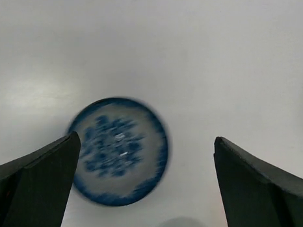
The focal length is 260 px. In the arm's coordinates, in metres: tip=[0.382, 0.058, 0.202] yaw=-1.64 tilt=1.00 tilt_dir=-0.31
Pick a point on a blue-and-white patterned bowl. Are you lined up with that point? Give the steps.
Blue-and-white patterned bowl: at (120, 150)
Spot straight below the gripper: (104, 135)
Error right in the image ≈ 0.020 m
Error up in the image ≈ -0.019 m
Image right, in the arm's axes = (cos(yaw), sin(yaw)) = (cos(-1.64), sin(-1.64)) = (-0.069, -0.998)
Image up, in the arm's axes = (-sin(yaw), cos(yaw)) = (0.998, -0.069)
Move = error right × image right + error up × image up = 0.020 × (-0.069, -0.998) + (-0.019) × (0.998, -0.069) = (-0.020, -0.019) m
New position = tip + move = (0.382, 0.058) + (-0.020, -0.019) = (0.362, 0.039) m
Distance to move = √((-0.020)² + (-0.019)²) = 0.028 m
Lined up (within 0.02 m)? 0.028 ≥ 0.02, so no
